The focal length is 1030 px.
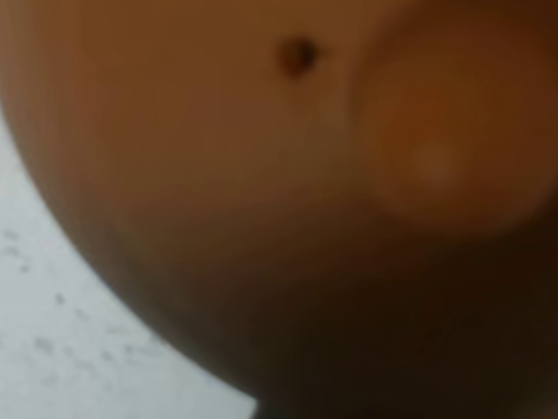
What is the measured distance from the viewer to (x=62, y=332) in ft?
0.537

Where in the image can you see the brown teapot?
[280,222]

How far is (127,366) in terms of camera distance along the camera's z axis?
0.164 meters

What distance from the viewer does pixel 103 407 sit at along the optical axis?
0.551 ft

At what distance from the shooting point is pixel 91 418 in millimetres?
169

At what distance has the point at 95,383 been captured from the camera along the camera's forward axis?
16.6 cm

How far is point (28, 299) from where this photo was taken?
163 millimetres

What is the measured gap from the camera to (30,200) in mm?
155

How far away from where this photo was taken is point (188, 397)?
164 millimetres
